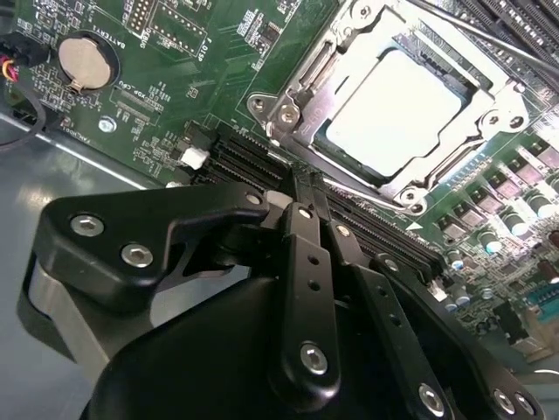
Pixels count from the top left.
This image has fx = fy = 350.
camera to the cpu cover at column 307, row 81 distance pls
13 cm.
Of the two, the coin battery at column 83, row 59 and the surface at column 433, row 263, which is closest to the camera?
The coin battery at column 83, row 59.
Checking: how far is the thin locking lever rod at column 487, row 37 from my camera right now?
13 cm.
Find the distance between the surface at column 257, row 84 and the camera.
14 cm.
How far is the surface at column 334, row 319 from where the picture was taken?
7 cm.
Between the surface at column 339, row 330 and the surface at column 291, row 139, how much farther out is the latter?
7 cm.
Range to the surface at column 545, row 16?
12 cm.
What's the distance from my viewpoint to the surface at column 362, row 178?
16 cm.
